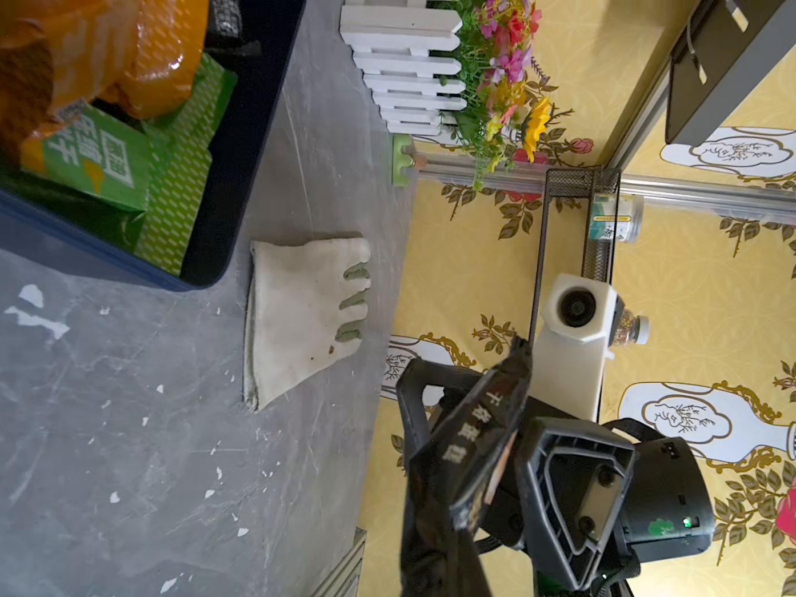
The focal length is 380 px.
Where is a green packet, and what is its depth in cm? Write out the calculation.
Pixel: (94, 158)
Edge pixels: (79, 191), (109, 115)
Apparent span = √((109 - 79)² + (191 - 115)²) = 82 px
True span ≈ 3.2 cm
Distance from the camera = focal length × true span / apparent span = 380 × 3.2 / 82 = 14.8 cm
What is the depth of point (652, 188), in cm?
77.3
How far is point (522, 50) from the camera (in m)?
0.399
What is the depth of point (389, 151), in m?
0.587
